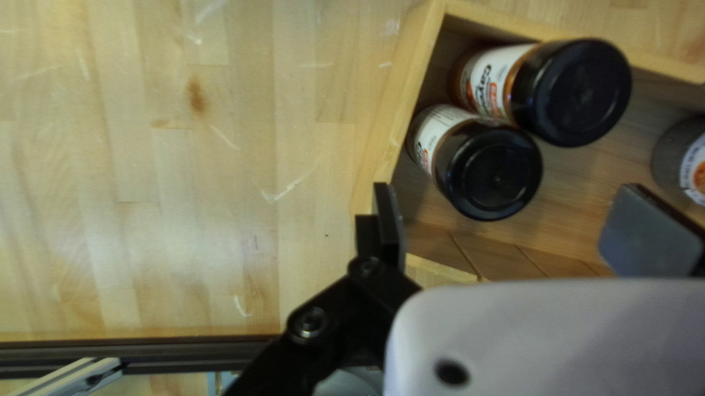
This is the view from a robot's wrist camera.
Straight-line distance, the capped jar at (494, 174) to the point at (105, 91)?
Roughly 0.248 metres

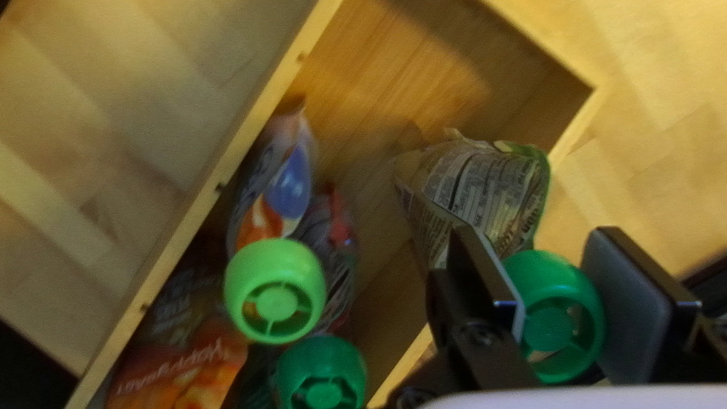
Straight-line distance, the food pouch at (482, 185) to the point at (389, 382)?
Roughly 0.115 metres

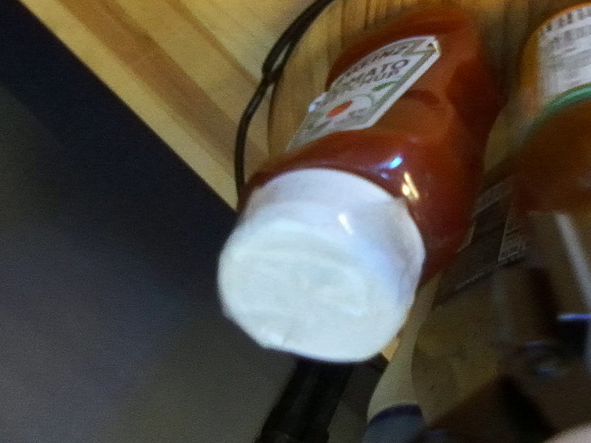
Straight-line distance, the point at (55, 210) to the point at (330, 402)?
Roughly 0.263 metres

